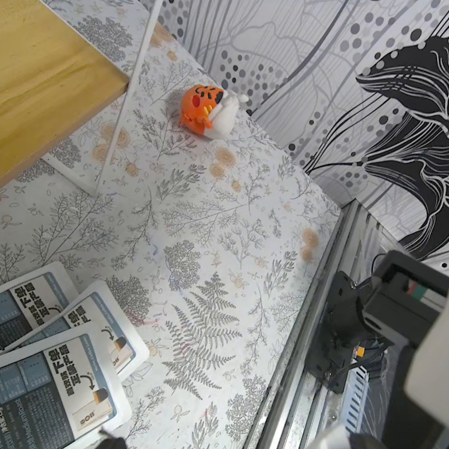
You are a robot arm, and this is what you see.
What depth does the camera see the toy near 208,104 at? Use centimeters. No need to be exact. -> 51 centimetres.
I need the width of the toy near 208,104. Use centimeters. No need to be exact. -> 9 centimetres.
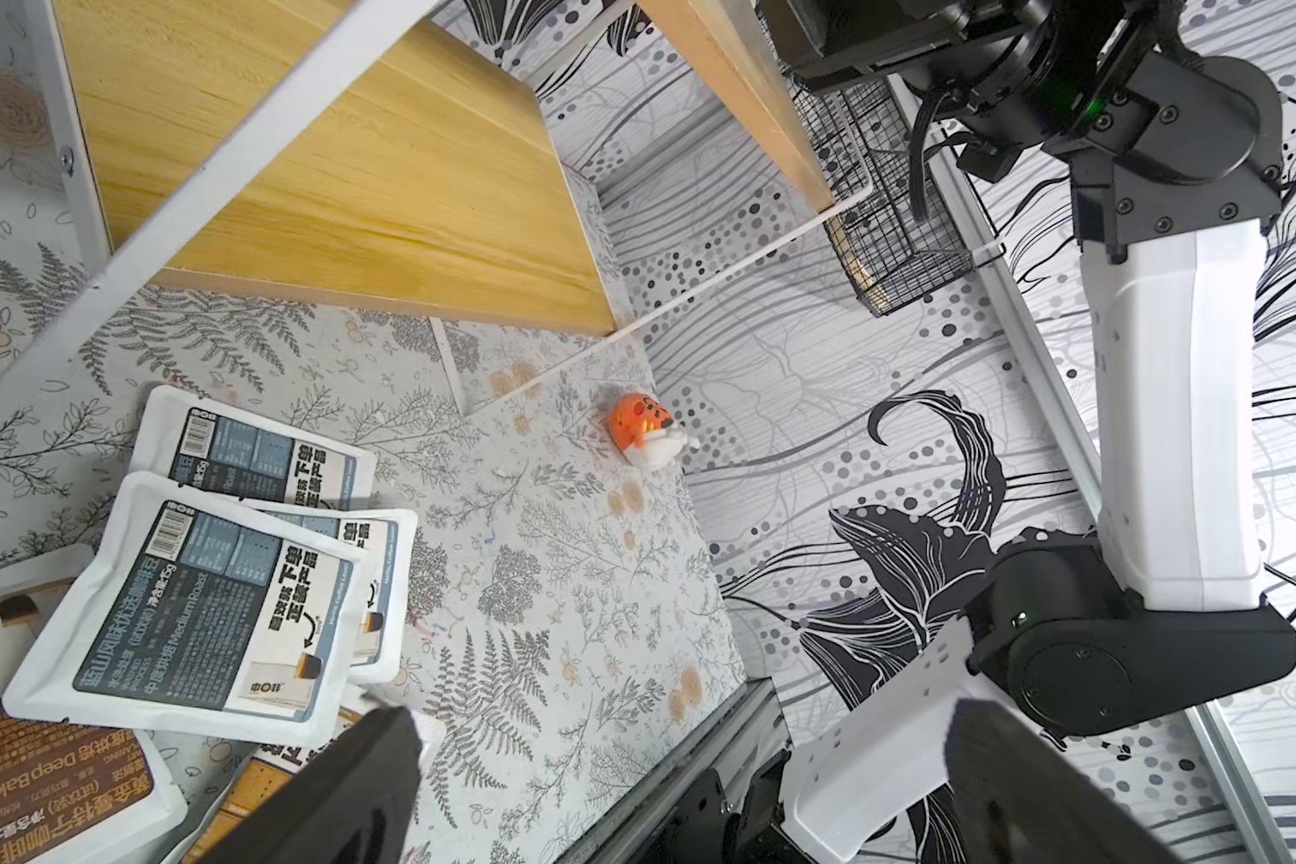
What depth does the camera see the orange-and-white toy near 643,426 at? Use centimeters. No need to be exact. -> 65 centimetres.
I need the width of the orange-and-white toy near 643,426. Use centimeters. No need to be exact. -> 9 centimetres.
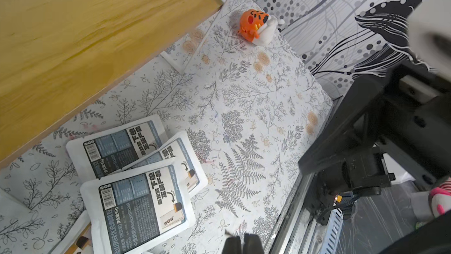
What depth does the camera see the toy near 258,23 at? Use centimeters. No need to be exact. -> 51 centimetres.
